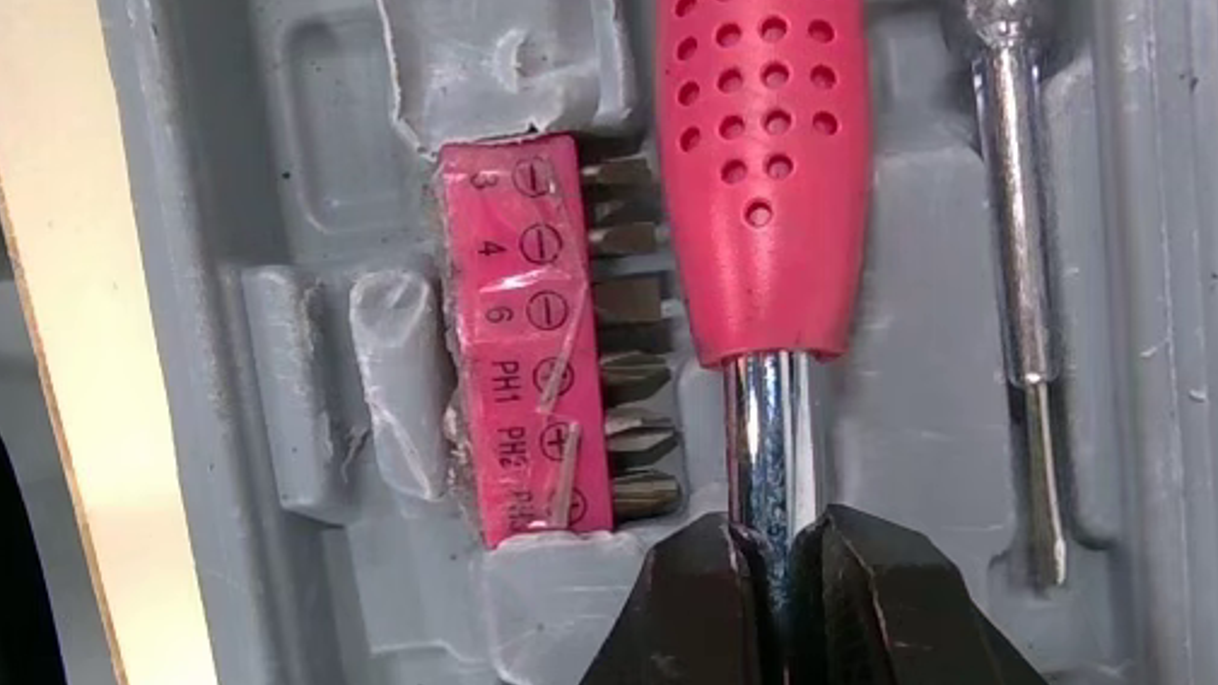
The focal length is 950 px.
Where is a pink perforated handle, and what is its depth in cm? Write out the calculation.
Pixel: (763, 47)
Endpoints: (660, 126), (867, 116)
Size in the image = sqrt((867 - 660)^2 + (126 - 116)^2) = 207 px
True size: about 2.2 cm
Distance = focal length * true size / size in the image = 950 * 2.2 / 207 = 10.1 cm
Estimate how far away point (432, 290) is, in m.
0.118
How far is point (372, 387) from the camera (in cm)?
11.8
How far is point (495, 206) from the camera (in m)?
0.113
